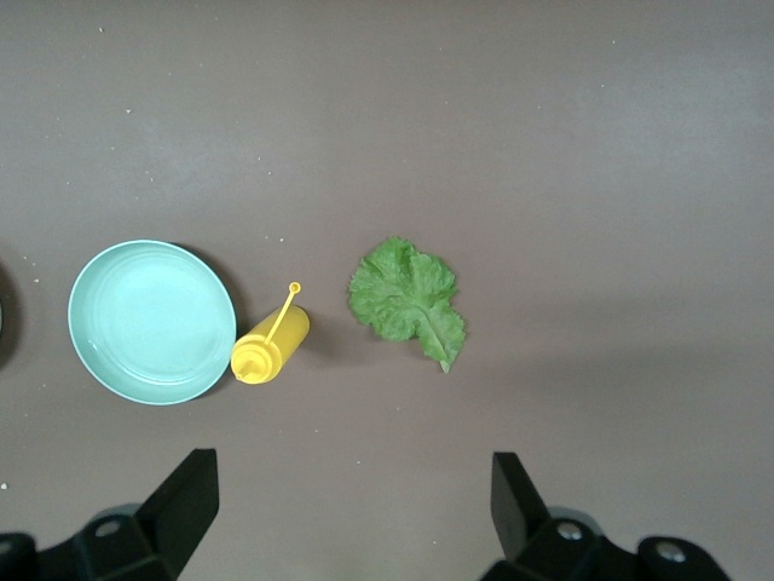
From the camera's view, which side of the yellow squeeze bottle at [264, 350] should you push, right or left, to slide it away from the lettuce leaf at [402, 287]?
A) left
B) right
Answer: B
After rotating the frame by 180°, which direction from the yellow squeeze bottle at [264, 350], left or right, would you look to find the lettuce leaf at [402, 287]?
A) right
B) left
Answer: B
